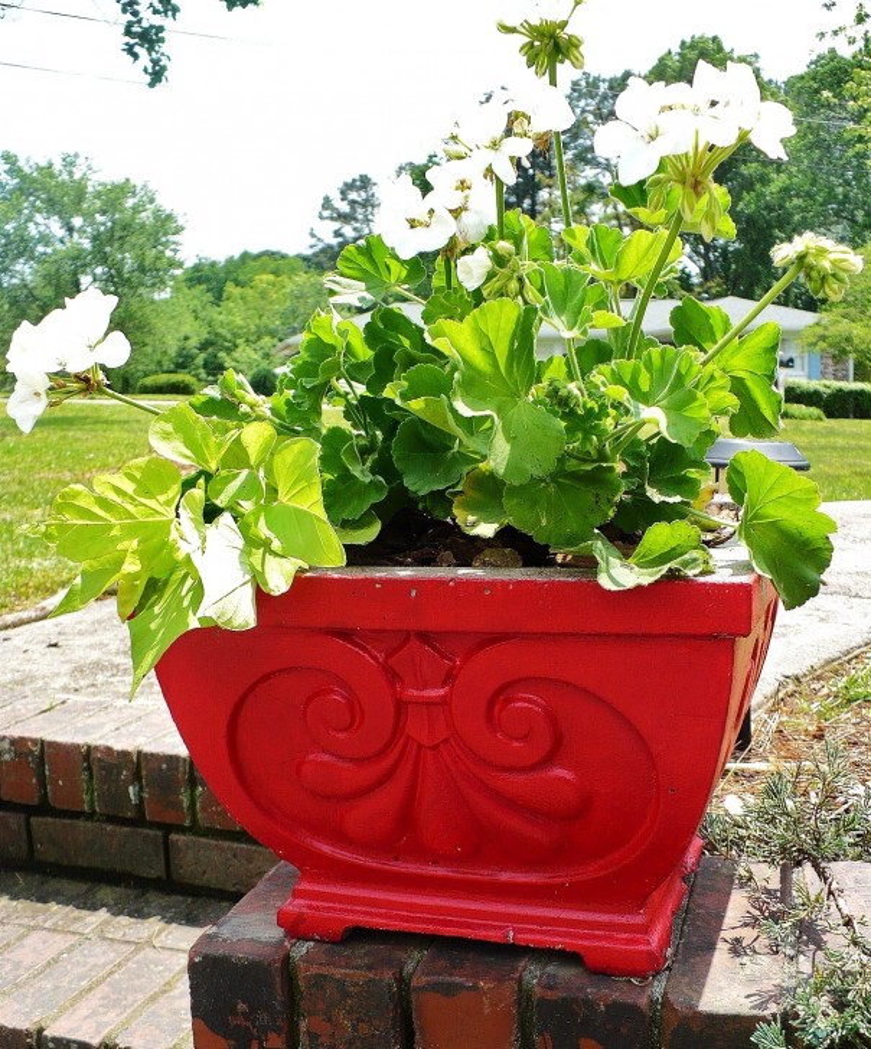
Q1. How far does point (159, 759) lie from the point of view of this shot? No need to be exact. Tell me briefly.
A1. 2.3 m from the camera.

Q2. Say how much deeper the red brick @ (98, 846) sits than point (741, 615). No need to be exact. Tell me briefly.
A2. About 1.0 m further away.

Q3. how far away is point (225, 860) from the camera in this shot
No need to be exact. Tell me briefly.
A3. Depth: 2.4 m.

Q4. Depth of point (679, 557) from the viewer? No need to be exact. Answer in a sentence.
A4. Point (679, 557) sits about 1.5 m away.

